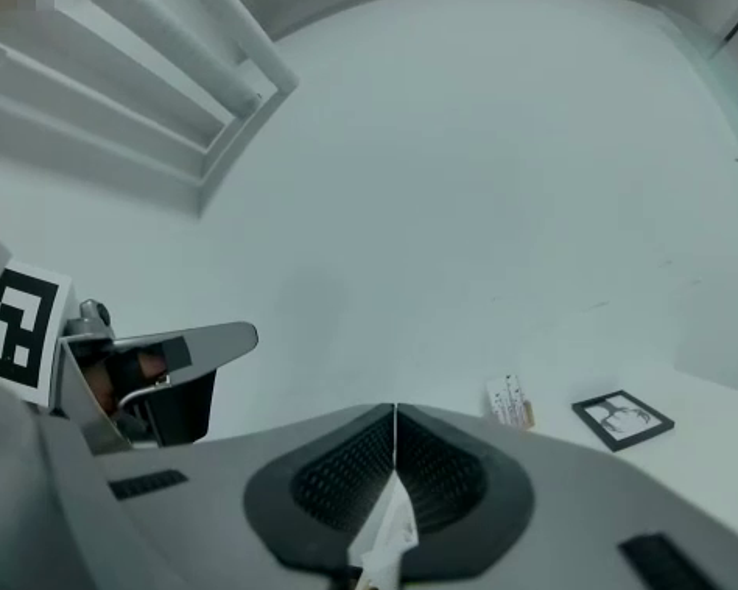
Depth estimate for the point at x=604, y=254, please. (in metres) Close to 0.40 metres.
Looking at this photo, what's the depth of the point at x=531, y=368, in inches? 18 inches or so.
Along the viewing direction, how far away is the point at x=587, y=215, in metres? It's about 0.42 metres away.
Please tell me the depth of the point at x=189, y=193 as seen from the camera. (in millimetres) Around 806 millimetres.
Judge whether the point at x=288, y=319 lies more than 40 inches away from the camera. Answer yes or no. No.
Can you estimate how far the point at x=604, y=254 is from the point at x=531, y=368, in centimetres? Estimated: 34 centimetres.
